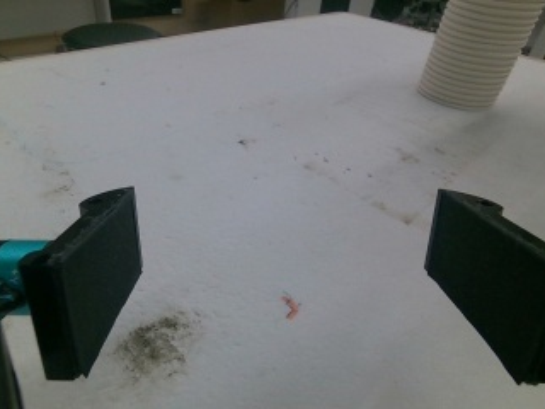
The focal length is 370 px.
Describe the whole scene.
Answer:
A white, stained surface fills most of the view, with a black gripper jaw on either side. A small reddish mark or scrap and a dark smudge are near the front, and a ridged, off-white cylindrical object stands at the upper right. Part of a room can be seen beyond the far edge.
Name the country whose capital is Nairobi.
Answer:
Nairobi is the capital of Kenya.
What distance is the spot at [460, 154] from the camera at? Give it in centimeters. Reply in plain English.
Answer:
The depth at the spot at [460, 154] is 28.7 cm.
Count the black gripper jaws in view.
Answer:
There are two black gripper jaws.
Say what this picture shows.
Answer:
It shows a gripper's two black jaws over a dirty white surface, with a ribbed off-white cylinder standing toward the back.
